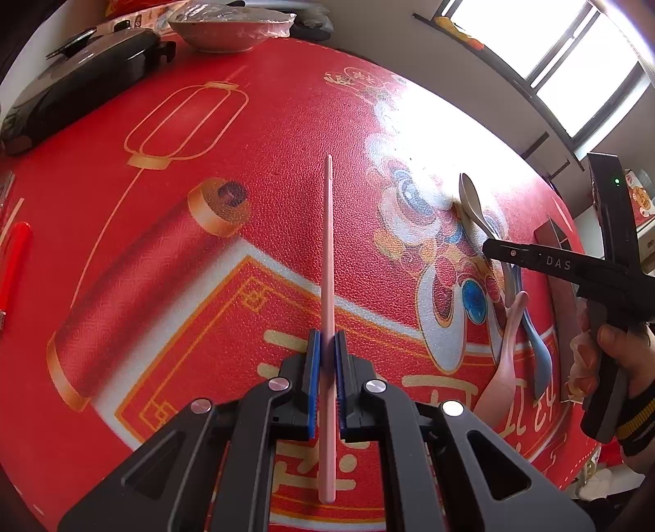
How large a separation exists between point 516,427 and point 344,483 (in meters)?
0.172

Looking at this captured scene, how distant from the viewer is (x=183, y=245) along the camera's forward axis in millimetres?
127

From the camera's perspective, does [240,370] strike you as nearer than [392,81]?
Yes

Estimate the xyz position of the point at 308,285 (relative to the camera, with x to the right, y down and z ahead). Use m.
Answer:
(-0.009, 0.008, 0.143)

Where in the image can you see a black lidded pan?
[82,77]

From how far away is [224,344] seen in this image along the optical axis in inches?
4.51

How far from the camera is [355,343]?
0.137 metres

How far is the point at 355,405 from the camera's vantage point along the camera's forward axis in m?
0.068

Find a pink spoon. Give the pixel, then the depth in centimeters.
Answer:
(505, 360), 16.1 centimeters

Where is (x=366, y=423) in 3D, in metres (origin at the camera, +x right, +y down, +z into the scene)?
(0.012, 0.043, 0.061)

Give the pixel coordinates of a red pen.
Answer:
(14, 254)

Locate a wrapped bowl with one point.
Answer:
[229, 29]

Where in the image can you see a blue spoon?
[540, 351]

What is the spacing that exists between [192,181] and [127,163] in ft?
0.214

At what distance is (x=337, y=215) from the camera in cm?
17.1

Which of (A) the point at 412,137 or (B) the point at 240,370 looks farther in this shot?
(A) the point at 412,137

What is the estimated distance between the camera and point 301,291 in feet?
0.458

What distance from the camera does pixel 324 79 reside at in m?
0.276

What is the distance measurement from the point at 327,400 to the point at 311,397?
0.106ft

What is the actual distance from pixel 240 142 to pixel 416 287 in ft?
0.570

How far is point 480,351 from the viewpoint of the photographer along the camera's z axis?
0.164 metres

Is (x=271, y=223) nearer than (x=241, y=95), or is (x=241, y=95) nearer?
(x=271, y=223)

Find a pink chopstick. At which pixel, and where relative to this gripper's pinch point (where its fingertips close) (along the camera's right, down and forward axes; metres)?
(328,262), offset (0.002, -0.040, 0.006)
